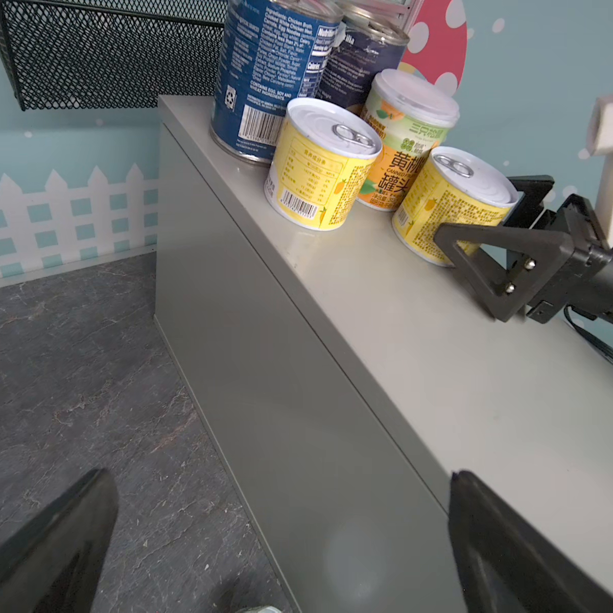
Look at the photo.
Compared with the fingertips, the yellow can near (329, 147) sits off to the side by 0.036 meters right.
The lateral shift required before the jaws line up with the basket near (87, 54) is 0.162 meters left.
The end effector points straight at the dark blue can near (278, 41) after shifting 0.003 meters right and 0.129 meters up.
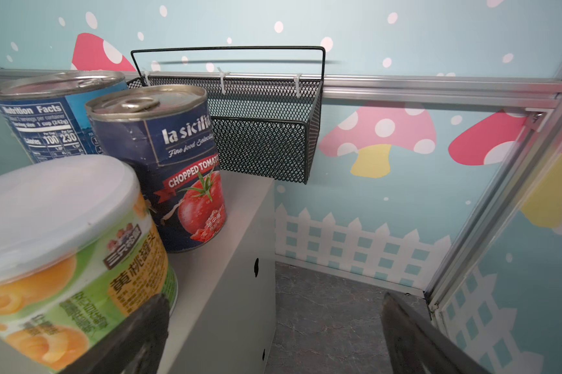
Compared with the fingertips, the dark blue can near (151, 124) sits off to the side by 0.068 meters left.
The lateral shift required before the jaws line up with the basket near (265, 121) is 0.007 meters left.
